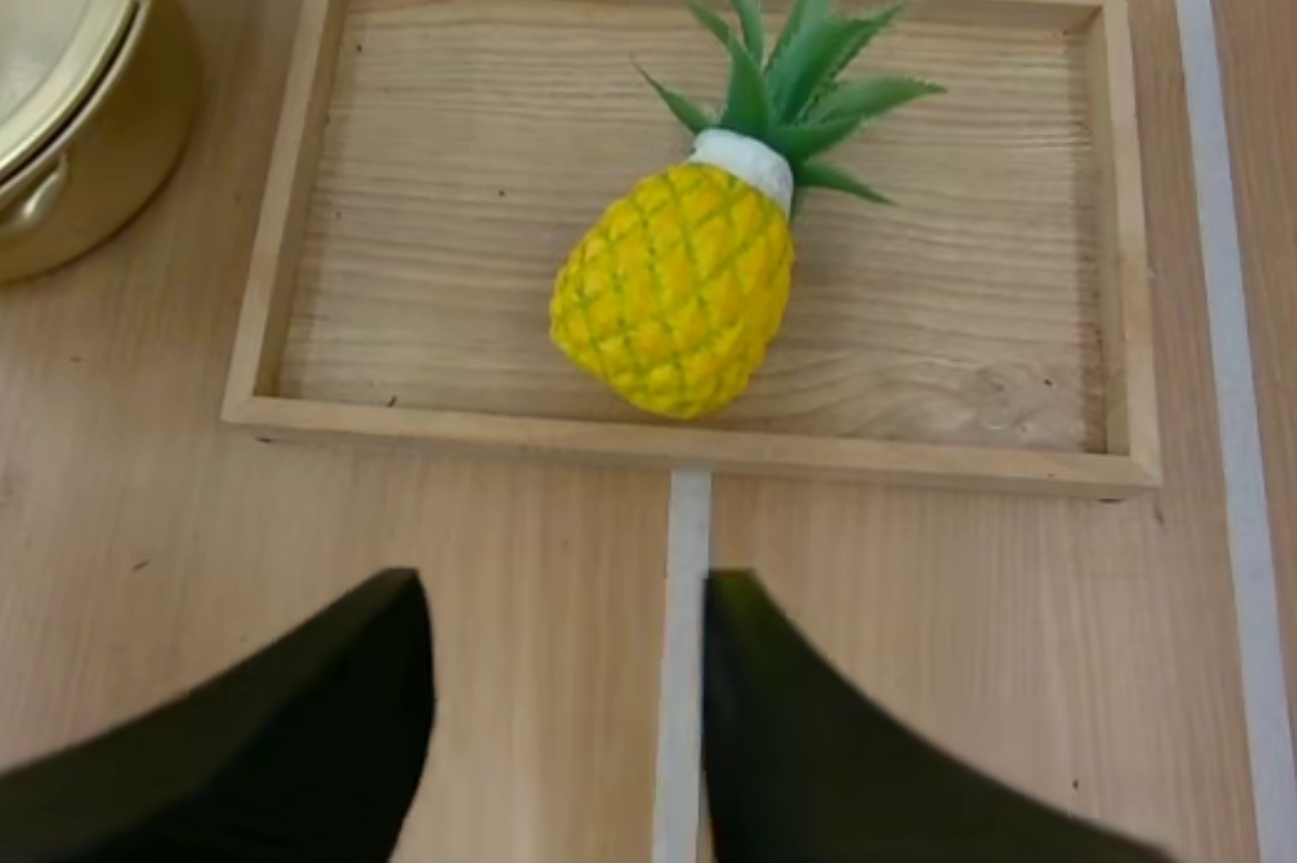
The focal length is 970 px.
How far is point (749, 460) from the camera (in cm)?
26.6
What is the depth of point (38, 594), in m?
0.280
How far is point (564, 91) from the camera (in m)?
0.312
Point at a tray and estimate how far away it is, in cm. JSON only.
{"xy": [964, 340], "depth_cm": 29.0}
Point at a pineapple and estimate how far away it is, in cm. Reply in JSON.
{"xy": [672, 295], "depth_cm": 23.4}
